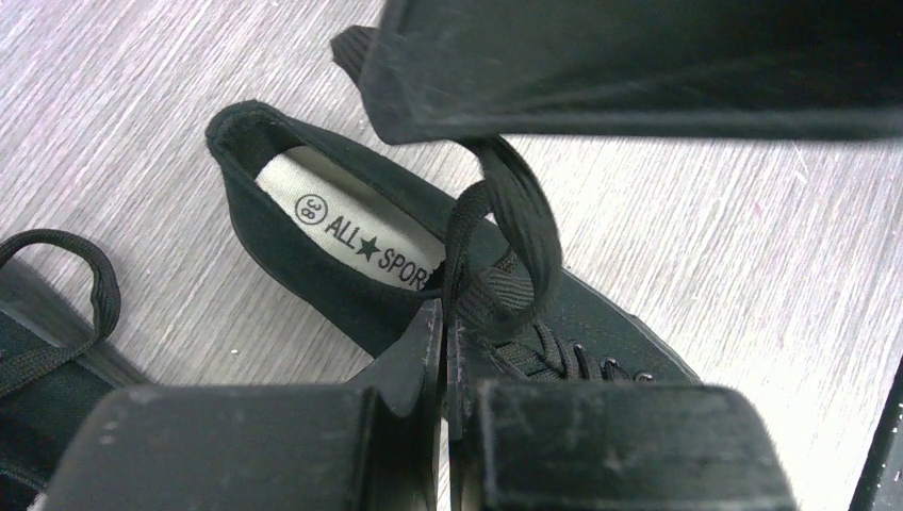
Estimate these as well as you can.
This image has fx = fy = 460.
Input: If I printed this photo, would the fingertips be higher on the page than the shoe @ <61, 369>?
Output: Yes
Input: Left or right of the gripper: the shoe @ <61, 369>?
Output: Left
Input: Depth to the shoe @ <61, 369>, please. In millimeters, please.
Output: 156 mm
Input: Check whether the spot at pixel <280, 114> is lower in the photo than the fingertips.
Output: No
